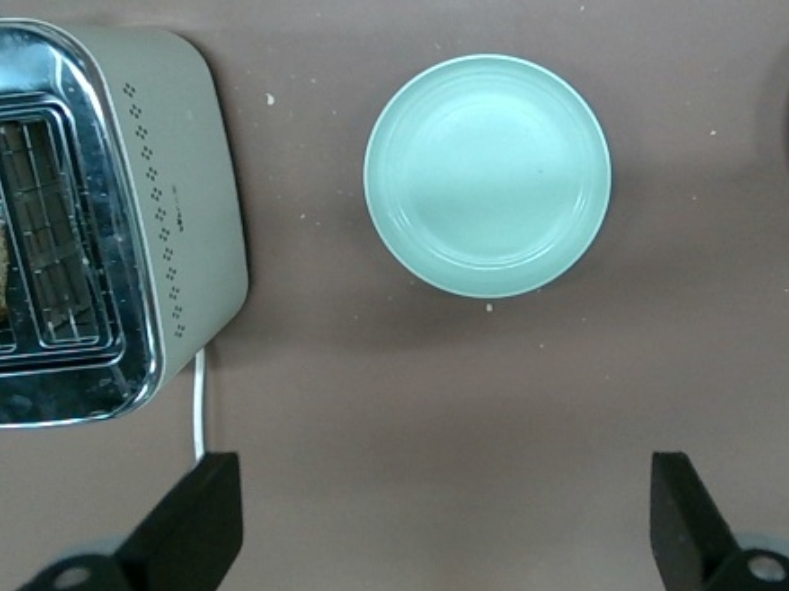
**Is the toaster less or more of a hazard to an arm working on the left side of the view than to one on the right?**
more

**Would packing the toaster away shrink the tally of items right of the gripper in the camera's view?**
no

